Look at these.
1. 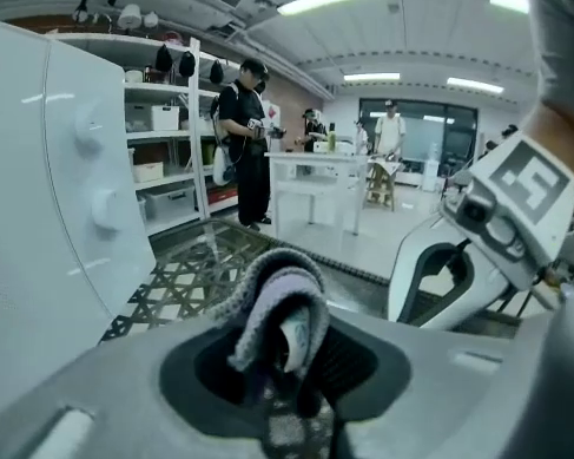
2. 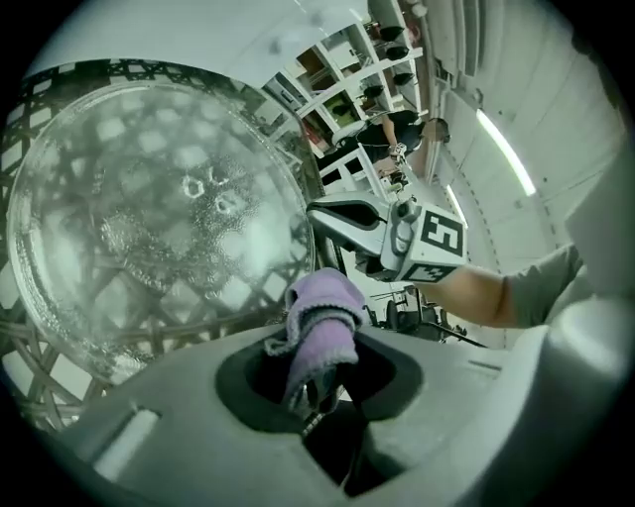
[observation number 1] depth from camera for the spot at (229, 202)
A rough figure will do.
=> Approx. 2.2 m.
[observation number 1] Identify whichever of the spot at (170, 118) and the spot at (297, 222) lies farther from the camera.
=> The spot at (297, 222).
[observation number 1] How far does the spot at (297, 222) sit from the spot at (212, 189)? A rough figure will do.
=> Approx. 1.2 m.
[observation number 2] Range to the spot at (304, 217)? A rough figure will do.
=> Approx. 0.2 m.
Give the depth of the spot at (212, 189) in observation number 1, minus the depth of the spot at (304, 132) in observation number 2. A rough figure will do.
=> 1.8 m.
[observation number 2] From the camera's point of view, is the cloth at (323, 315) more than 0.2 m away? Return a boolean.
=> False
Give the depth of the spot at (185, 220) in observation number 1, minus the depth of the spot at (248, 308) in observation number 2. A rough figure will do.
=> 1.6 m.
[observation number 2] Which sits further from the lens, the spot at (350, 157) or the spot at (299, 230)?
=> The spot at (350, 157).
